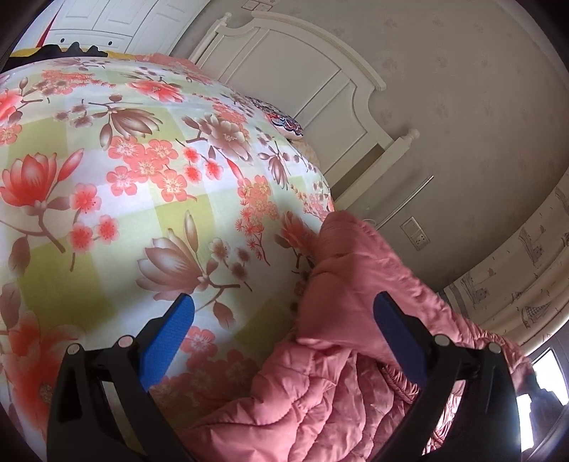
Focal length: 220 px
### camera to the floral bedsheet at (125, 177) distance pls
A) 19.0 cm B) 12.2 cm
B

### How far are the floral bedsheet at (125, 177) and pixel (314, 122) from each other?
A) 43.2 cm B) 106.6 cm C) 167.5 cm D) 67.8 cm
B

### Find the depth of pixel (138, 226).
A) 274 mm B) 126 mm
B

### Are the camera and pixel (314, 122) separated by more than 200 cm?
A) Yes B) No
B

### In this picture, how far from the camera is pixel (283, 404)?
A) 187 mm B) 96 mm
B

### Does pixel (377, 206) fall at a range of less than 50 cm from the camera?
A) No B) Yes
A

